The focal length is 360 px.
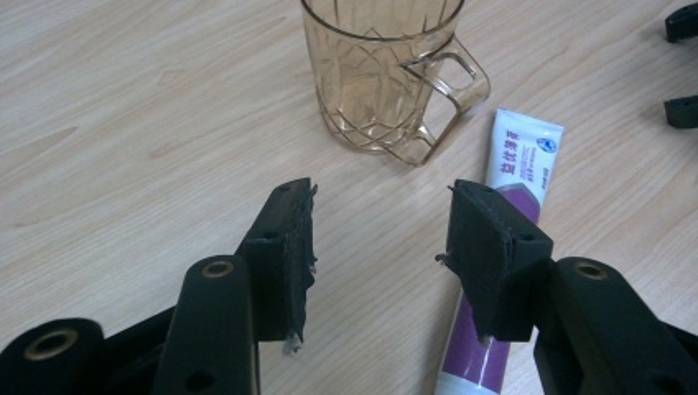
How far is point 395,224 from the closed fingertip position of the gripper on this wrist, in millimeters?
112

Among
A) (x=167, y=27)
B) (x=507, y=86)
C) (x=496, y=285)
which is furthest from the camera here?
(x=167, y=27)

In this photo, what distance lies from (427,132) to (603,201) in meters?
0.121

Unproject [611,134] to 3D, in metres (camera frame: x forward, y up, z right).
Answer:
(0.247, 0.044, 0.183)

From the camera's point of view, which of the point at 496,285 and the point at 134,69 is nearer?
the point at 496,285

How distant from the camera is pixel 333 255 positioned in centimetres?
21.6

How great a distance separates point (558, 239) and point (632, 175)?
0.243 feet

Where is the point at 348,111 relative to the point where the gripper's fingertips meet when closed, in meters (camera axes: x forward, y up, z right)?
(0.089, 0.057, -0.010)

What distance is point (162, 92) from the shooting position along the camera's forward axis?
26.4 cm

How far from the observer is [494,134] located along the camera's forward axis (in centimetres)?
23.4

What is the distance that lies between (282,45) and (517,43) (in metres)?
0.185

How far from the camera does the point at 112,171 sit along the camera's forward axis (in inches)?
9.42

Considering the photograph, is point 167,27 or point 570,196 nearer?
point 570,196

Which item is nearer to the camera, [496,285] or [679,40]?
[496,285]

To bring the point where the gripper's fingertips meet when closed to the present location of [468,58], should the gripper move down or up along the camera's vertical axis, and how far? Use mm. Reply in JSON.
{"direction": "up", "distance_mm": 71}

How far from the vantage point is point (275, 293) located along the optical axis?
0.257 ft

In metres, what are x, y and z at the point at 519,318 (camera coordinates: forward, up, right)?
(0.079, -0.027, 0.038)

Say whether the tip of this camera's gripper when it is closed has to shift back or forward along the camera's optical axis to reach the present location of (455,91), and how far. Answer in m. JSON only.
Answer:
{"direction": "forward", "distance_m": 0.044}

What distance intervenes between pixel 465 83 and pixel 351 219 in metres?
0.104

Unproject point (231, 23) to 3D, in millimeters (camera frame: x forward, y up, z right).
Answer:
(290, 142, -96)

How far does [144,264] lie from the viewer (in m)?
0.215

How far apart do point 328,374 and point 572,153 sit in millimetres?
211

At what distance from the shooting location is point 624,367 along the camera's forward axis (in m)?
0.049

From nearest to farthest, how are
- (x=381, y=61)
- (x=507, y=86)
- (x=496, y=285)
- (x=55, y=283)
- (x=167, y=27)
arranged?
(x=496, y=285) → (x=381, y=61) → (x=55, y=283) → (x=507, y=86) → (x=167, y=27)

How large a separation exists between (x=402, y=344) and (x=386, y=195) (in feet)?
0.295

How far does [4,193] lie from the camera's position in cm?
23.4

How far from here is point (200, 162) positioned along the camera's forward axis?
241mm
